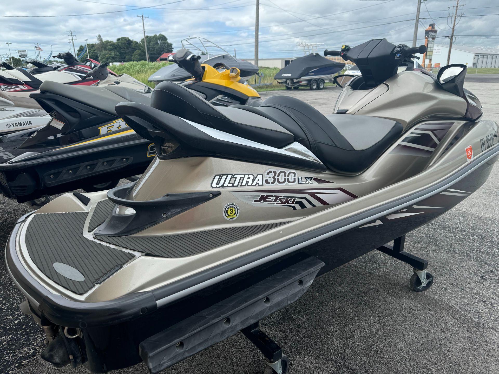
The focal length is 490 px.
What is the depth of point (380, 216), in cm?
224.1
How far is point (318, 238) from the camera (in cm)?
208.0
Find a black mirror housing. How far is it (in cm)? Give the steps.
Position in the image: (453, 81)
Opposite edges: (452, 64), (454, 94)
Size in the image = sqrt((454 - 452)^2 + (94 - 64)^2) = 30 px
Actual size ≈ 16.3 cm
Depth = focal length * actual size / size in the image = 490 * 16.3 / 30 = 266.2 cm
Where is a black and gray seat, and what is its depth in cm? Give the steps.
Position in the image: (288, 125)
Opposite edges: (152, 98), (388, 145)
Size in the image = sqrt((388 - 152)^2 + (145 - 98)^2) = 241 px
Actual size ≈ 110.6 cm
Depth = focal length * actual size / size in the image = 490 * 110.6 / 241 = 224.9 cm
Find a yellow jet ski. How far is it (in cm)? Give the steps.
Position in the image: (215, 81)
Opposite edges: (168, 56), (259, 104)
Size in the image = sqrt((259 - 168)^2 + (104 - 56)^2) = 103 px
Actual size ≈ 93.9 cm
Depth = focal length * actual size / size in the image = 490 * 93.9 / 103 = 446.7 cm
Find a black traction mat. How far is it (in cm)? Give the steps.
Position in the image: (187, 240)
Opposite edges: (96, 238), (286, 222)
Size in the image = sqrt((286 - 96)^2 + (238 - 222)^2) = 191 px
Actual size ≈ 77.4 cm
Depth = focal length * actual size / size in the image = 490 * 77.4 / 191 = 198.6 cm
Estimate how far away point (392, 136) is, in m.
2.46
